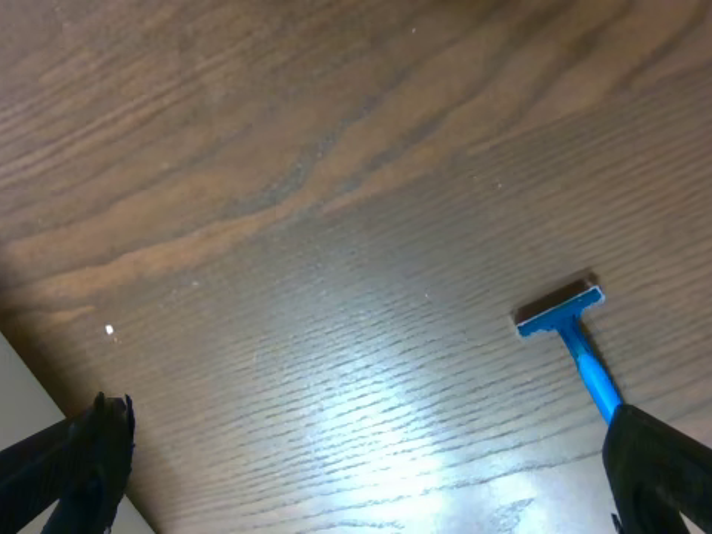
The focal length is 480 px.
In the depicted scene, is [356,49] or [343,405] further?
[343,405]

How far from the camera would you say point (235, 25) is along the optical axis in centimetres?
22.5

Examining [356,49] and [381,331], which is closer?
[356,49]

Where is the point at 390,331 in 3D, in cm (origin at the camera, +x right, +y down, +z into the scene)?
(1.8, 3.3, 24.6)

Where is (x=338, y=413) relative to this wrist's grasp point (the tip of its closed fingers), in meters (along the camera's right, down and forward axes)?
(-0.011, 0.045, 0.166)

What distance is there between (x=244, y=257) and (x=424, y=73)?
12.6 cm

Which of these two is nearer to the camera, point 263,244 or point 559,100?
point 559,100

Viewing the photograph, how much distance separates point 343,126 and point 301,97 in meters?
0.024

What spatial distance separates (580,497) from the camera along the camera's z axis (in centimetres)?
25.0

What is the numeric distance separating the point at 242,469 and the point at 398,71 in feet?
0.756

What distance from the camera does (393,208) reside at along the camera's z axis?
232 mm

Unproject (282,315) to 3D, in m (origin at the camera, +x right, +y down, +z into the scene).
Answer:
(-0.038, 0.025, 0.254)

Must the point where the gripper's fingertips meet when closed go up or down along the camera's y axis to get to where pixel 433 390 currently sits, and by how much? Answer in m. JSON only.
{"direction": "down", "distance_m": 0.030}

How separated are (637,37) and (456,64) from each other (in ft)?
0.250

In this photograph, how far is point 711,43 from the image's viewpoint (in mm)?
196

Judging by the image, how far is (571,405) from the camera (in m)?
0.240

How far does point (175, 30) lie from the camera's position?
230 millimetres

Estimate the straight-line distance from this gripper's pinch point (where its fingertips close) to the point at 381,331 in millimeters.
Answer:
152

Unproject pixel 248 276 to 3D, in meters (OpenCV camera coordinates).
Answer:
(-0.056, 0.005, 0.252)

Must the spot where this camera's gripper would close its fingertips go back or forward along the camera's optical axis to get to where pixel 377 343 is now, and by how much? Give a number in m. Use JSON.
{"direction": "forward", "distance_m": 0.154}

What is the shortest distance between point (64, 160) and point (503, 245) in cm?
22.9

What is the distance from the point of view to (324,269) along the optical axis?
0.802 ft

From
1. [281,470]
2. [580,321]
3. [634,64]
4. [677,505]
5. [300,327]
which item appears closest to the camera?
[677,505]

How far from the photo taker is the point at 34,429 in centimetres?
26.8

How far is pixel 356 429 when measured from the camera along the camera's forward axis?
261 mm

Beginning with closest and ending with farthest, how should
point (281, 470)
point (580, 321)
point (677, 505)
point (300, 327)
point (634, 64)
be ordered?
point (677, 505), point (634, 64), point (580, 321), point (300, 327), point (281, 470)

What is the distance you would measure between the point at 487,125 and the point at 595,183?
56mm
